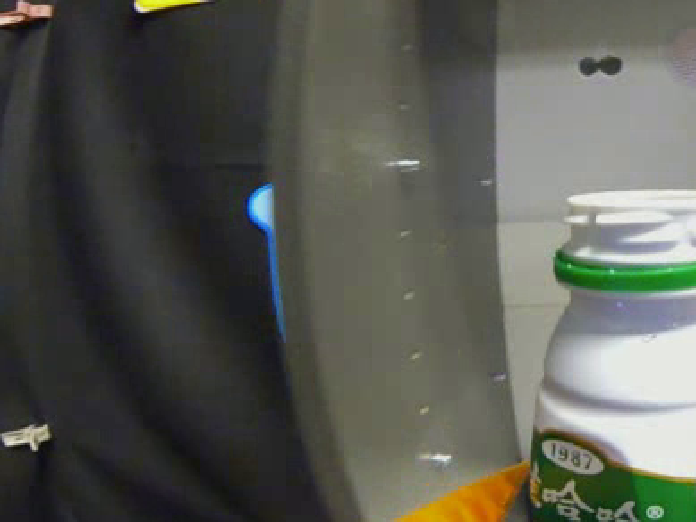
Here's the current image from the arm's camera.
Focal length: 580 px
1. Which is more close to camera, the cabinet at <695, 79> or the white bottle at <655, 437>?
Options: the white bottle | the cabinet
the white bottle
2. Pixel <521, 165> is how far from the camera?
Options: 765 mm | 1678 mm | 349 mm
349 mm
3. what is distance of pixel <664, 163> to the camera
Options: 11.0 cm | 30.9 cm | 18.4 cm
30.9 cm
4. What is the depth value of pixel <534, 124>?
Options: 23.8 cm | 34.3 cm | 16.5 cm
34.3 cm
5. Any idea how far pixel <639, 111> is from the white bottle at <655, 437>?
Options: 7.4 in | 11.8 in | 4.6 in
11.8 in
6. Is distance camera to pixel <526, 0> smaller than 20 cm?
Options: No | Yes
No
